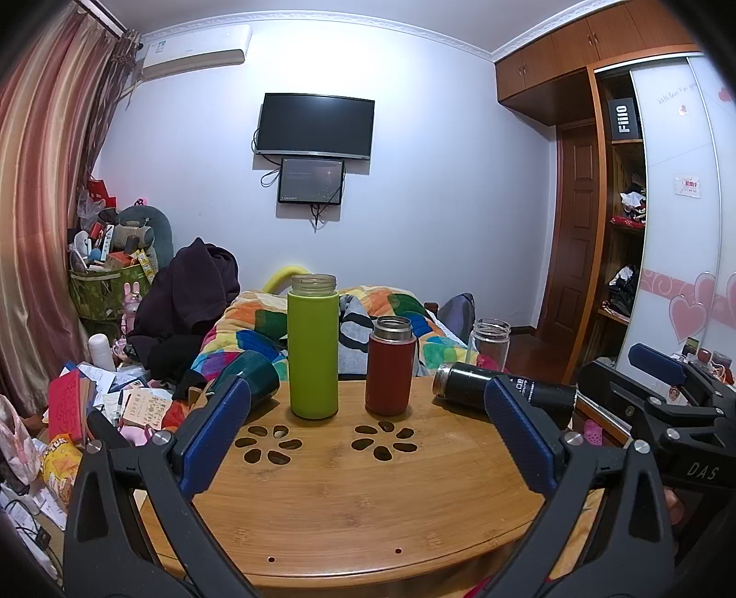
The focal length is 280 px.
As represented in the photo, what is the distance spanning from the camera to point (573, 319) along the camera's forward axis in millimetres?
1946

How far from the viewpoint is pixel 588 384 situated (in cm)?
10.4

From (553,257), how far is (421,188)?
141.4 centimetres

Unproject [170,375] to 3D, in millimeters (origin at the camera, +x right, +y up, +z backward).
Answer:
(-564, -220, -638)

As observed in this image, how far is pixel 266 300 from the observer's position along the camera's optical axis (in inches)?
38.55

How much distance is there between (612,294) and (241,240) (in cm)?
234.4

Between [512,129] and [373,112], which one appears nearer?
[373,112]

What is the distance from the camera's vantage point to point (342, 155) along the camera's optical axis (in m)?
1.64

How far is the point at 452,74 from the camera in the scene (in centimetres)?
166.4

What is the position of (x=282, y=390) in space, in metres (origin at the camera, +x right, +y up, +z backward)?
(-0.133, -0.142, -0.403)

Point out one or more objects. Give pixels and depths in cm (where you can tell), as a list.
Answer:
- round bamboo table (350, 506): 20.4 cm
- wardrobe (617, 230)
- colourful quilt (258, 322): 84.8 cm
- tall green cup (313, 347): 32.3 cm
- dark teal cup (249, 375)
- black cup (466, 386): 36.1 cm

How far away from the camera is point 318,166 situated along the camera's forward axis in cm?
163.0

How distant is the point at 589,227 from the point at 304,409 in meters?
2.46

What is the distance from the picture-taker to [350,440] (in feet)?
1.00

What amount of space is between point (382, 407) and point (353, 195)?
1.66m

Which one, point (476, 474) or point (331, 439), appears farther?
point (331, 439)

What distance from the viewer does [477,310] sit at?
88.42 inches

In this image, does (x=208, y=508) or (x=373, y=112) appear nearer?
(x=208, y=508)
